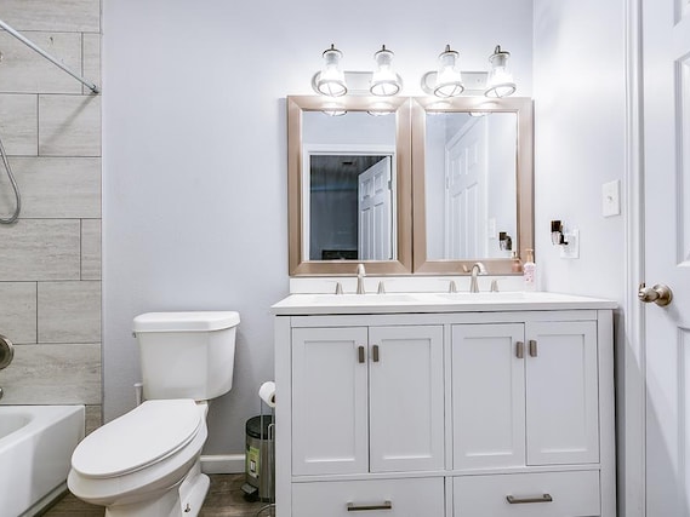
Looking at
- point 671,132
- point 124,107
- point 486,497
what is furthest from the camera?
point 124,107

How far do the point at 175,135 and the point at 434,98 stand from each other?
124 cm

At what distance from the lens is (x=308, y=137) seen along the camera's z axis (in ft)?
6.31

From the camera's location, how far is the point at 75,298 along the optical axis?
1.90m

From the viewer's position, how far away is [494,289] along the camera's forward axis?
74.3 inches

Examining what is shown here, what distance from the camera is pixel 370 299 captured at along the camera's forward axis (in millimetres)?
1617

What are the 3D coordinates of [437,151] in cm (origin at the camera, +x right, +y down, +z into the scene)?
(44, -51, 193)

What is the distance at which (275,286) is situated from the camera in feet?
6.36

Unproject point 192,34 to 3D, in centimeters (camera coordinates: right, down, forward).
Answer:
(-71, -105, 192)

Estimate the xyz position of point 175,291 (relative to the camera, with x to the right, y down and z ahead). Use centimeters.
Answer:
(-79, 15, 192)

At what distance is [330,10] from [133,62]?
3.13 ft

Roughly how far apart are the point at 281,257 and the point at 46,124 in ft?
4.04

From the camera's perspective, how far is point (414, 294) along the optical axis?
1.85 m

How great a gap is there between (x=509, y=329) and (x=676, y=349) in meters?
0.45

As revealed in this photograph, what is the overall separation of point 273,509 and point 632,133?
191 cm

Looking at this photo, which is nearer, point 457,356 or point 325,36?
point 457,356

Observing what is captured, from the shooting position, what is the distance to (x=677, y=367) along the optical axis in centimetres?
112

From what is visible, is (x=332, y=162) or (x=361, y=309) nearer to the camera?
(x=361, y=309)

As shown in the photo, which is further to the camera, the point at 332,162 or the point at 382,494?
the point at 332,162

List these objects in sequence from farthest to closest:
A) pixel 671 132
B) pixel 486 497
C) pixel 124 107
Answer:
pixel 124 107 → pixel 486 497 → pixel 671 132

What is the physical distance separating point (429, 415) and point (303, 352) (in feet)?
1.53

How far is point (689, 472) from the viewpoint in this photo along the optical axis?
3.58 ft

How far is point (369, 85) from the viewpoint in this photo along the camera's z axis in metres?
1.91
